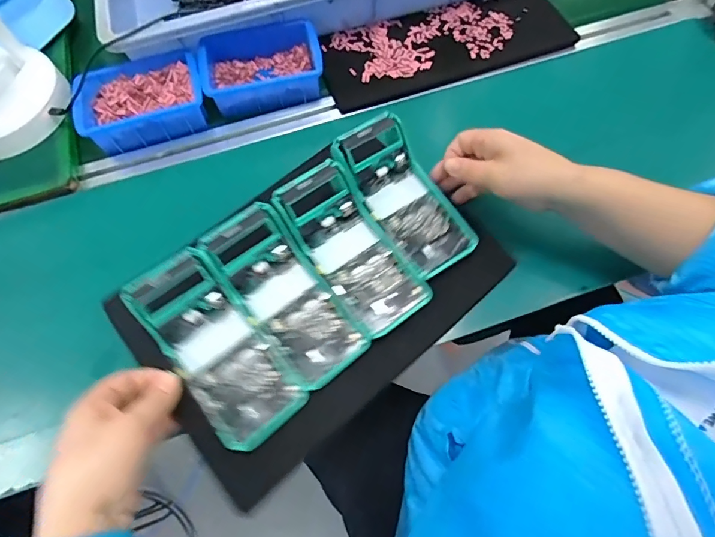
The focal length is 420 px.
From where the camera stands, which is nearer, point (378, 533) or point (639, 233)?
point (639, 233)

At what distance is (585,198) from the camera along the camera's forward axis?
378 mm

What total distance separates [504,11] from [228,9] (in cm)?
37.1

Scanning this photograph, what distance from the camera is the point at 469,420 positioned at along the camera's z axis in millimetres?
407

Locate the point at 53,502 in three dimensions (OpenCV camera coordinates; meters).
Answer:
(-0.192, 0.147, 0.274)

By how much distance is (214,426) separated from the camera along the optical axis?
0.366 meters

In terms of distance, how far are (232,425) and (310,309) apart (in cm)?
12.2

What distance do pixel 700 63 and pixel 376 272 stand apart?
0.520m

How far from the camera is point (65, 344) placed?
0.491 meters

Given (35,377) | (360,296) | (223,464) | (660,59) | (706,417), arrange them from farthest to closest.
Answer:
(660,59) > (35,377) > (360,296) > (223,464) > (706,417)

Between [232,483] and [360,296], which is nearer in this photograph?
[232,483]

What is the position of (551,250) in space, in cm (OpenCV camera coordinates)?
(20.9, -2.0, 46.1)

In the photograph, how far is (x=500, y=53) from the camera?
54.2 centimetres

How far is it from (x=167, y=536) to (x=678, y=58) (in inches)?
49.69

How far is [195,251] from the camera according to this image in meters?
0.387

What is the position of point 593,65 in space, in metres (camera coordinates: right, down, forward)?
(0.316, -0.272, 0.559)

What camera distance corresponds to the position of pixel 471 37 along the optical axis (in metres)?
0.557

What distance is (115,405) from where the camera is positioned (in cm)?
32.9

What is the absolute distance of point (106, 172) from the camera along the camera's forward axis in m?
0.506

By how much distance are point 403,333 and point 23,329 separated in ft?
1.407

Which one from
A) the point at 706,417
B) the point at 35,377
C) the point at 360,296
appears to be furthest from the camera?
the point at 35,377

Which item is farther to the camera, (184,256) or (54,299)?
(54,299)

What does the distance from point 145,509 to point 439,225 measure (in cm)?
94.7
